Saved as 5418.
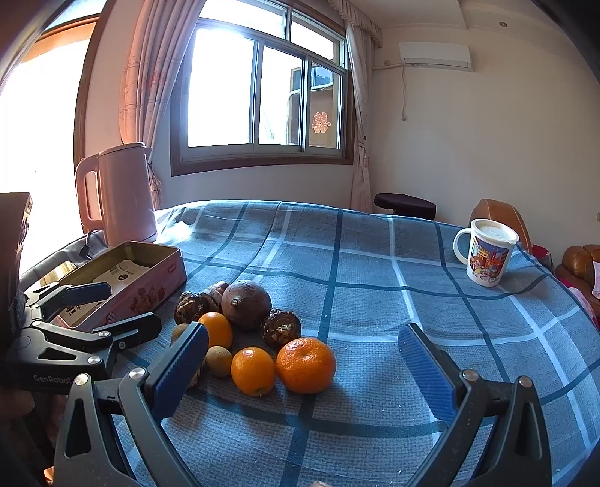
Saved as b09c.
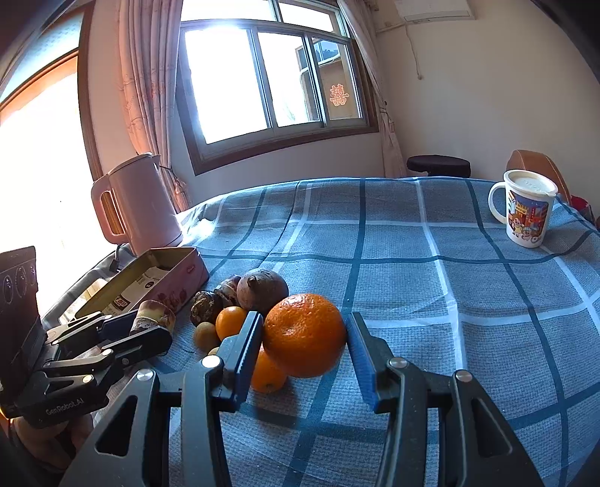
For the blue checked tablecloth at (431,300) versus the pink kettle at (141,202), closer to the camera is the blue checked tablecloth.
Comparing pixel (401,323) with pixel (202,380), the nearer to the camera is pixel (202,380).
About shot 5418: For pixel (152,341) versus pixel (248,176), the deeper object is pixel (248,176).
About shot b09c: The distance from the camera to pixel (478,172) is 1.7 m.
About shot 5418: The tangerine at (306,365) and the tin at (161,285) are 0.2 m apart.
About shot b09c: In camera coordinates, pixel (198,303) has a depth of 0.2 m.
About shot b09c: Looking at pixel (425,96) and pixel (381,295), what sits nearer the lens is pixel (381,295).
